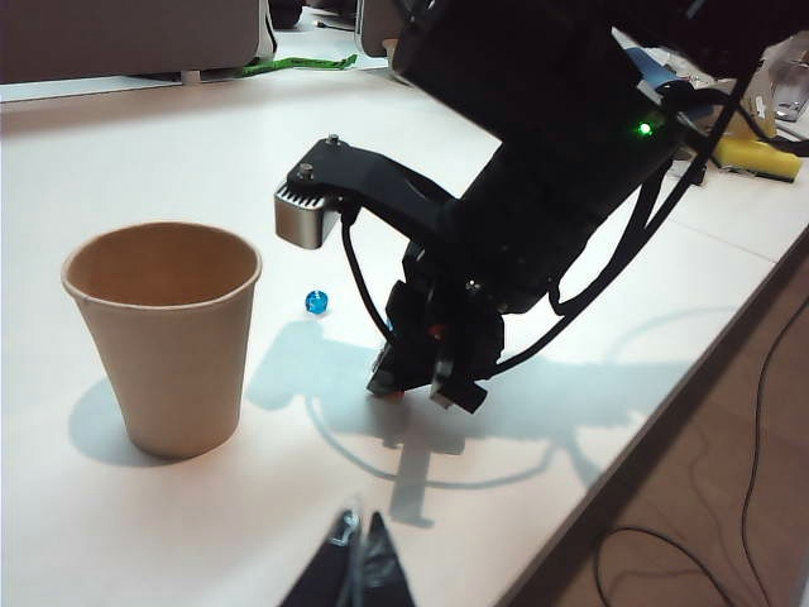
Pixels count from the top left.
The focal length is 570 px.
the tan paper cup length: 4.2 inches
